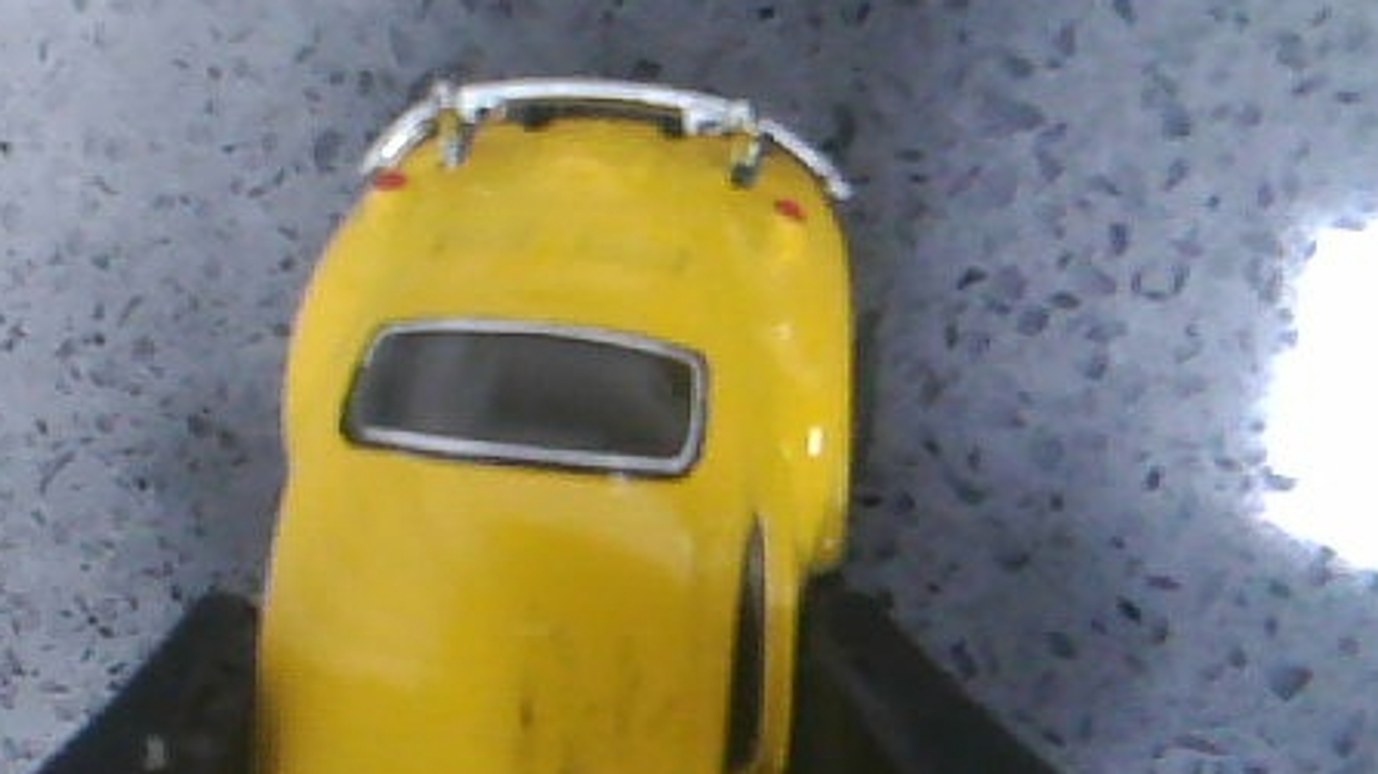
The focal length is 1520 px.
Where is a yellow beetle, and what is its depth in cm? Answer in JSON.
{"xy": [568, 383], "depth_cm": 10.6}
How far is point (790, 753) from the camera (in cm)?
10.6
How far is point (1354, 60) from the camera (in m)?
0.118
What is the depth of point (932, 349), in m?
0.129
